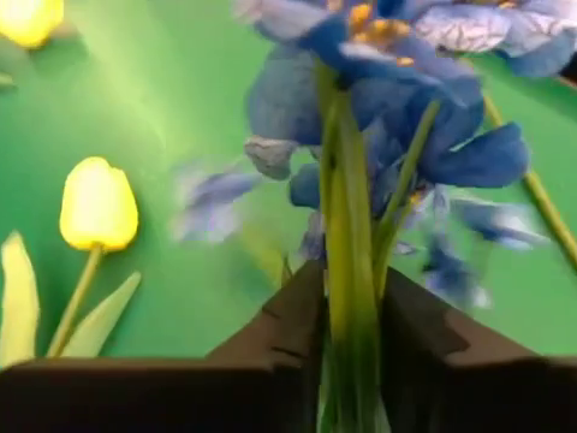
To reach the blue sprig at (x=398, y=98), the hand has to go right.
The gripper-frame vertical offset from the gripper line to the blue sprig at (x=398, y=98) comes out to 2 inches up.
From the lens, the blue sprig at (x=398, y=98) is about 4 inches away.
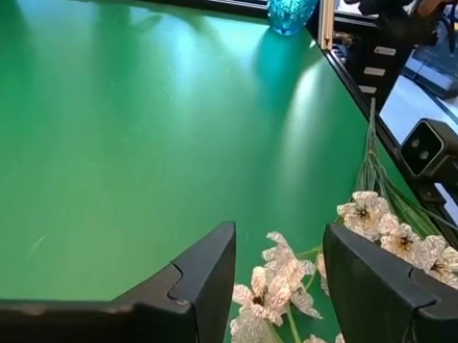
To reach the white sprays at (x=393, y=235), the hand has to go right.
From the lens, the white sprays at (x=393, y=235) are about 8 inches away.
